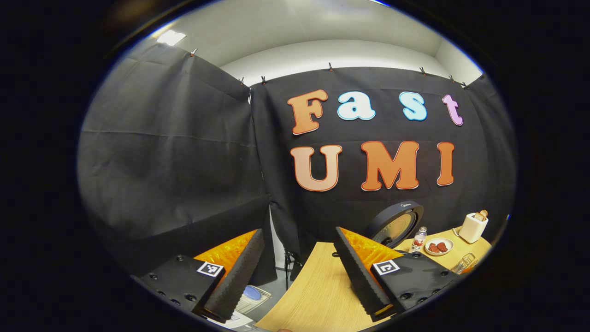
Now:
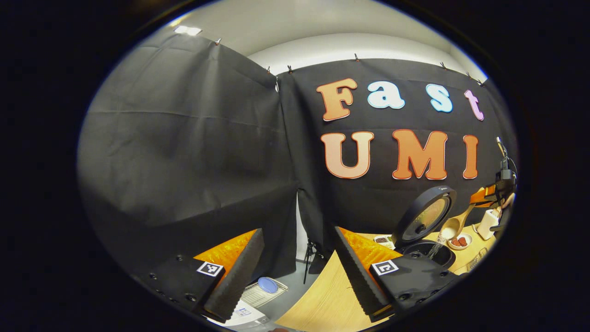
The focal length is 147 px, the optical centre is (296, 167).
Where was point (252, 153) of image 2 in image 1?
[221, 169]
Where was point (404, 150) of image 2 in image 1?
[372, 161]
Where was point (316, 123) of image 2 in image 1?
[287, 137]
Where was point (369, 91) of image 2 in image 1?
[340, 102]
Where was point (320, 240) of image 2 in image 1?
[297, 249]
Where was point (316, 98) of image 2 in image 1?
[287, 111]
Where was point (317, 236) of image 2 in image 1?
[293, 246]
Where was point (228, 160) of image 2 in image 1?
[197, 177]
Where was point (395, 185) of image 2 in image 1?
[365, 196]
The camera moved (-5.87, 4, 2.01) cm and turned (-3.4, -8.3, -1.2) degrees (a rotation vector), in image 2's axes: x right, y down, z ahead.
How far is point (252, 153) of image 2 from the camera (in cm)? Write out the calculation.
Same point in image 1: (221, 169)
Lens distortion: too large to triangulate
Estimated depth ≈ 67.0 cm
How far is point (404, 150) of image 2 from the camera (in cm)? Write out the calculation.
Same point in image 1: (372, 161)
Lens distortion: too large to triangulate
Estimated depth ≈ 66.7 cm
